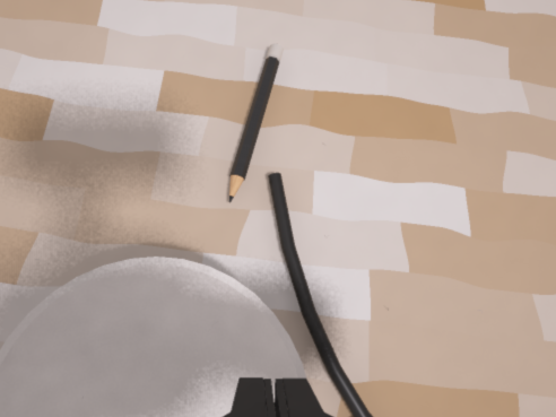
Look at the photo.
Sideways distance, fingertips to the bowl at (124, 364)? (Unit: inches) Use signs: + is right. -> -2.2
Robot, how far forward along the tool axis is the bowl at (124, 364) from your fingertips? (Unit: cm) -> 5.0
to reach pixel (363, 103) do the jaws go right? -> yes
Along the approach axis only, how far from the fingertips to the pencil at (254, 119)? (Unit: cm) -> 9.6
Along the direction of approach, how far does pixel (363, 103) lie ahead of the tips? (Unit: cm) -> 11.0
